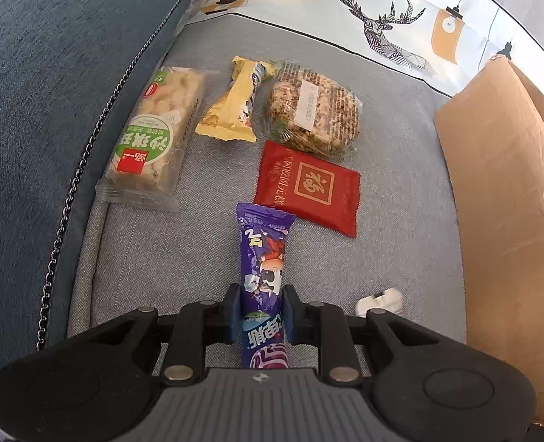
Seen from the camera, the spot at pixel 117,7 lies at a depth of 0.117 metres.
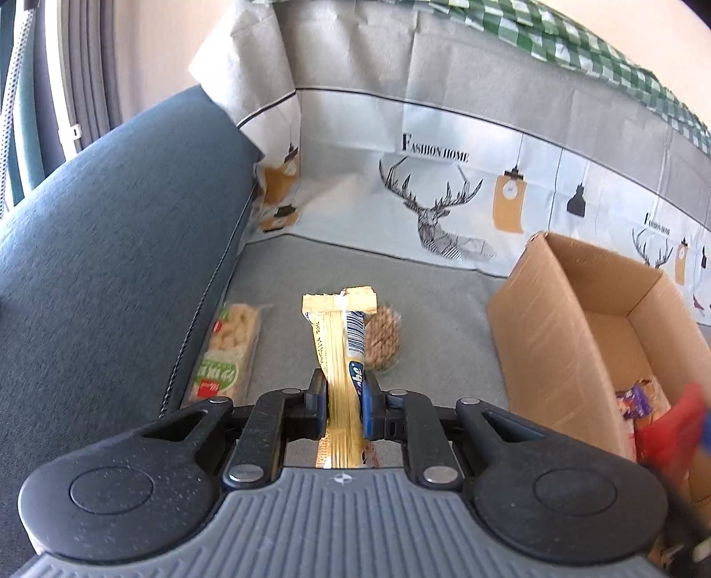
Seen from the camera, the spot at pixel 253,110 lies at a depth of 0.359 metres.
